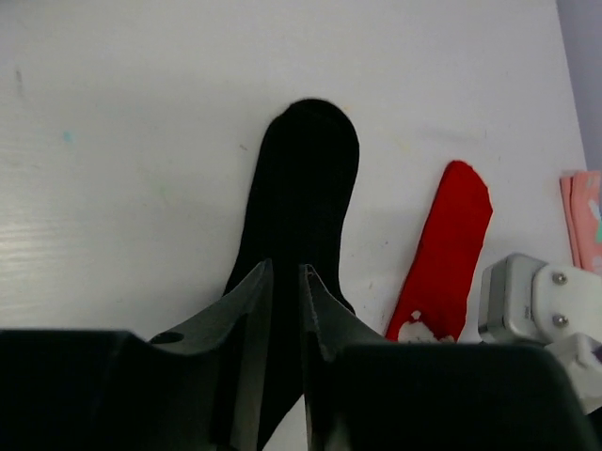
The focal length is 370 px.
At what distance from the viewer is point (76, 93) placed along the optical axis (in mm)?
201

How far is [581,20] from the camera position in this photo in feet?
2.035

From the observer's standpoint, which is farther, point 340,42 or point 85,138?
point 340,42

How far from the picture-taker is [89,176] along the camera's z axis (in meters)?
0.200

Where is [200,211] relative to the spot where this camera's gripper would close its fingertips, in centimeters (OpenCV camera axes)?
(-5.6, -2.8, 8.2)

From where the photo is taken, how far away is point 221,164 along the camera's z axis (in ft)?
0.796

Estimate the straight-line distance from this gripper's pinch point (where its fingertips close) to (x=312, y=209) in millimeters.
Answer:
125

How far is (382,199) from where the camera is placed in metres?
0.320

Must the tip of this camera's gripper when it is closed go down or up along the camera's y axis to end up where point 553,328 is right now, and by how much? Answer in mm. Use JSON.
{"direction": "down", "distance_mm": 25}

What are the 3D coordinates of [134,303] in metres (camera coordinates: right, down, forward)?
(-0.092, 0.042, 0.203)

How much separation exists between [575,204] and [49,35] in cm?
61.7

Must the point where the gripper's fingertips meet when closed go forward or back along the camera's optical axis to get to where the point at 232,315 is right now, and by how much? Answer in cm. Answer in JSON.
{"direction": "back", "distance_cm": 6.0}

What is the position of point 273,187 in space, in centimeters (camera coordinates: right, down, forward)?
(-1.8, -2.8, 25.2)

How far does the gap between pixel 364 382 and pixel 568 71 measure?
2.527 ft

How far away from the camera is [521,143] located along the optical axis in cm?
47.7

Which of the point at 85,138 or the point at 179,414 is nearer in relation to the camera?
the point at 179,414

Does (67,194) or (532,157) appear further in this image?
(532,157)

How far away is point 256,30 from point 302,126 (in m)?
0.083

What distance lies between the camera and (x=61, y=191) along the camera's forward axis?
0.628 feet

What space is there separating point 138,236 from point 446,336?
0.268m

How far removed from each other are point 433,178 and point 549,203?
0.818 ft

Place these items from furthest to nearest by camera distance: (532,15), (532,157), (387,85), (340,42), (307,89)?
(532,15) > (532,157) > (387,85) > (340,42) > (307,89)

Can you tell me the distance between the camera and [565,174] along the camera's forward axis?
0.539 metres

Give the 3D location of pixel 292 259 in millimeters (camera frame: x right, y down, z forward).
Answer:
(-5, 22, 257)

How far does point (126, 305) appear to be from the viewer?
0.659 feet

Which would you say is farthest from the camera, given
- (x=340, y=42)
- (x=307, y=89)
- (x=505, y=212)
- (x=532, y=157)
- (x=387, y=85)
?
(x=532, y=157)

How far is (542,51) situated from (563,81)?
0.234ft
